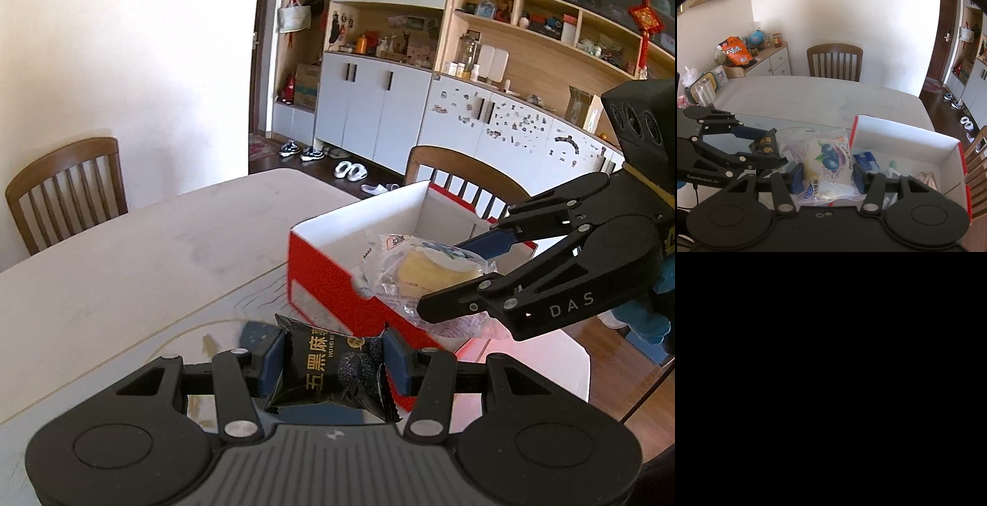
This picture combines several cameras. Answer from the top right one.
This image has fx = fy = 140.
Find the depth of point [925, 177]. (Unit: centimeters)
27.1 cm
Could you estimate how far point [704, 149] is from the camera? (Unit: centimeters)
10.5 cm
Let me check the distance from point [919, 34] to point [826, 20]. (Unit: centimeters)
76.9 cm
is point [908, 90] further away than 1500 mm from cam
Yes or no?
No
